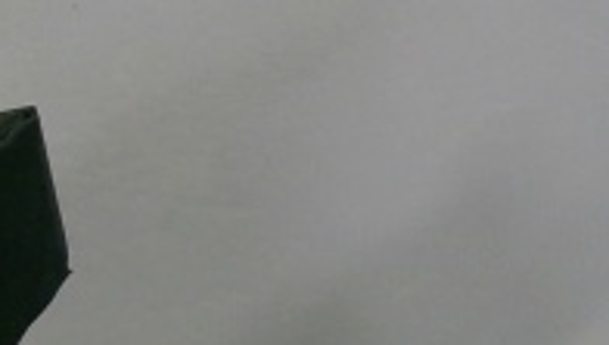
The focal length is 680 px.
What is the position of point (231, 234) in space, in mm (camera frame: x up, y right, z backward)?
(-15, -17, -164)

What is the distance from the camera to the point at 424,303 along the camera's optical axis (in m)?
0.154

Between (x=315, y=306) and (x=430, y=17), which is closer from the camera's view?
(x=315, y=306)

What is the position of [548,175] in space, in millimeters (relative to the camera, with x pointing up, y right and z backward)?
(-1, 62, -169)

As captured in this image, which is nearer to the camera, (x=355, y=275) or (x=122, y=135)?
(x=355, y=275)

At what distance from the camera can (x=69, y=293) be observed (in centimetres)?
15.8

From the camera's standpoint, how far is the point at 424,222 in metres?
0.164

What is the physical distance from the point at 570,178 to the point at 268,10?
0.096 m

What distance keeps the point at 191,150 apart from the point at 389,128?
5.2 centimetres

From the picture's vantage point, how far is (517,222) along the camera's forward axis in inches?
6.41

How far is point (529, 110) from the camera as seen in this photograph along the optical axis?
178 millimetres

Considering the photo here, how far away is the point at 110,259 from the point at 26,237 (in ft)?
0.261

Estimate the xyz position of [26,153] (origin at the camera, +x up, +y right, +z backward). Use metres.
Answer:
(0.002, -0.034, -0.084)

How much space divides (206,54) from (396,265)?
0.080m

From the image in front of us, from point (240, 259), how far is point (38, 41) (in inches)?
3.48

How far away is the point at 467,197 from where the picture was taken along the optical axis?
166mm

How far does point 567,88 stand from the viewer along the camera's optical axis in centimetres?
18.1

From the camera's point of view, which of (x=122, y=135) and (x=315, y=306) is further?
(x=122, y=135)

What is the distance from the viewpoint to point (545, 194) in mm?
166

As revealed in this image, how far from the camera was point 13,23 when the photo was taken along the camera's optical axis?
0.198 m
